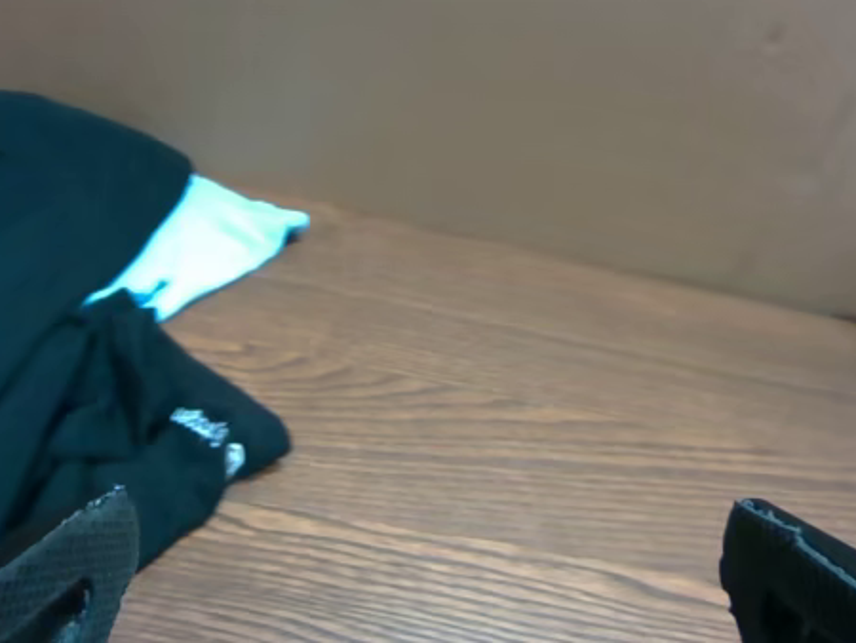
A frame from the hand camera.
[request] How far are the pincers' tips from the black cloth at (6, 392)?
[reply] Around 26.5 centimeters
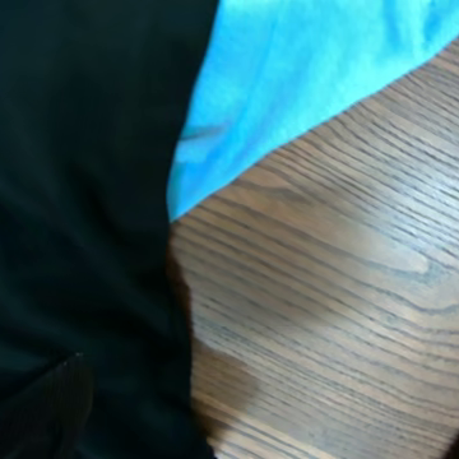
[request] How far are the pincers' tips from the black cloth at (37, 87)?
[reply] Around 18.4 centimeters
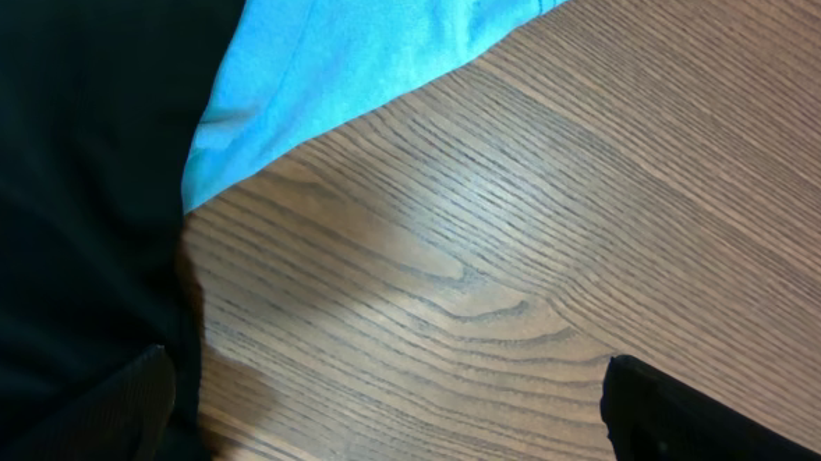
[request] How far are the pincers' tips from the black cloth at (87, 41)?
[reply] Around 18.3 centimeters
